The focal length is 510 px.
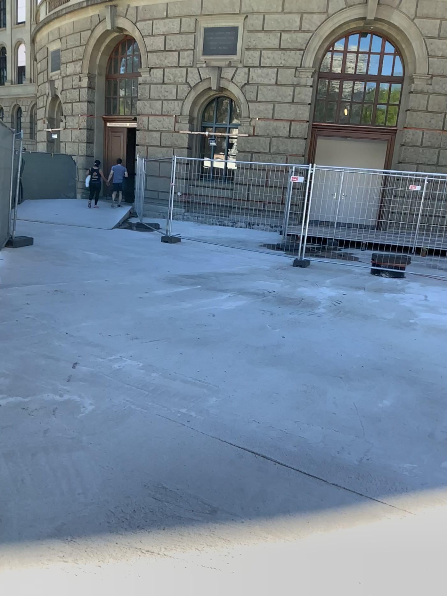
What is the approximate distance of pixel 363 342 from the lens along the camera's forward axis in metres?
4.95

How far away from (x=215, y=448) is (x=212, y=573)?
34.3 inches

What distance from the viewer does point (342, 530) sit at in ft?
7.09

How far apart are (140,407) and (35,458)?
0.76 m

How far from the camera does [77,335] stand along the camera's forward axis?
4.37 metres

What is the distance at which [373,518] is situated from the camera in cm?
227

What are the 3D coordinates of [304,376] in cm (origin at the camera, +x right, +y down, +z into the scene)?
(61, 60, 392)

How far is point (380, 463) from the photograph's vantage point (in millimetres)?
2732

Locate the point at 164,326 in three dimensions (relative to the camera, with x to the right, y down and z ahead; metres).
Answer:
(-0.56, 0.27, 4.90)

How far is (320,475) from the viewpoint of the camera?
8.38 ft

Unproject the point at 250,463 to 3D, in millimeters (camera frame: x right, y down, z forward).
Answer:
(139, 833, 2597)

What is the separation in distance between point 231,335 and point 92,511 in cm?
278

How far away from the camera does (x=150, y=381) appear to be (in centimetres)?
355

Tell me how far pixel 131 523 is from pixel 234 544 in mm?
421

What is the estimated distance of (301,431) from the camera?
3.00 m

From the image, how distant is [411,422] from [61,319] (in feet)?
10.3

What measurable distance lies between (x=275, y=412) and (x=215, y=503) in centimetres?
106

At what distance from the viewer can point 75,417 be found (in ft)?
9.56
